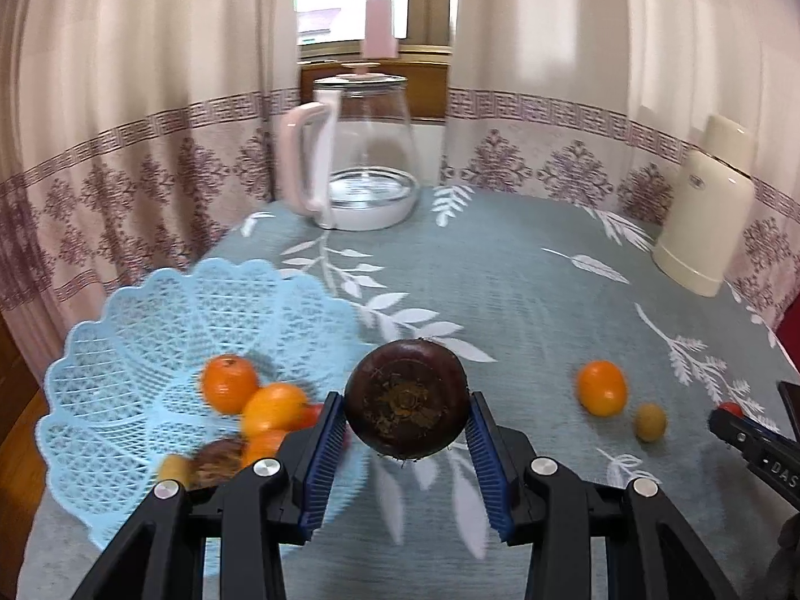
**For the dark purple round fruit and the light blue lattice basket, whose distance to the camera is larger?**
The light blue lattice basket is the farther one.

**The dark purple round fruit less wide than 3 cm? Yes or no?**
no

